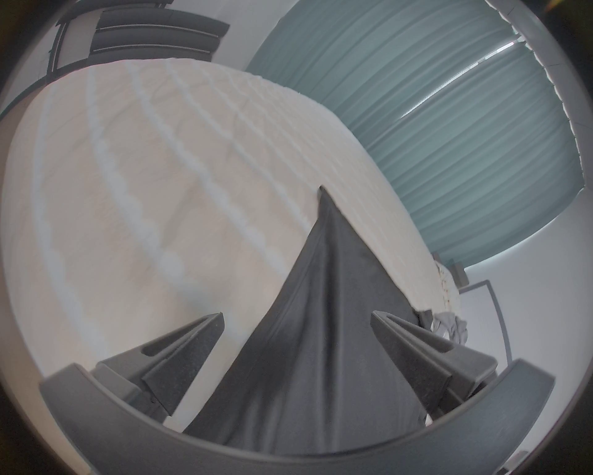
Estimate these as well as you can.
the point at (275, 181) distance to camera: 211 mm
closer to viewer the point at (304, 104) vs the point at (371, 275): the point at (371, 275)
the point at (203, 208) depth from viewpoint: 133 mm
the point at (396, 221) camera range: 594 mm
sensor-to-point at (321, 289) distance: 177 mm
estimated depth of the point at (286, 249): 176 mm
